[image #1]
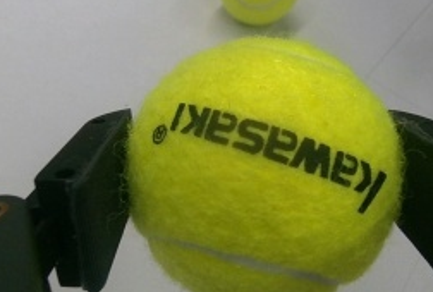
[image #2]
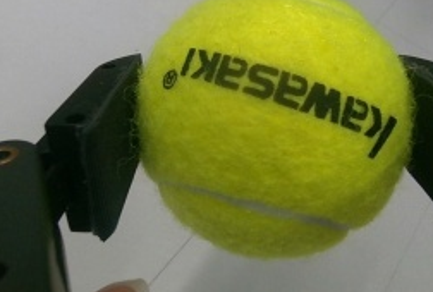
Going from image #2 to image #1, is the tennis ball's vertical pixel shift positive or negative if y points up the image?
Negative.

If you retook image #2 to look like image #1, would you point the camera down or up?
Up.

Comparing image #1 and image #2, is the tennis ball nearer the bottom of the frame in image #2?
No.

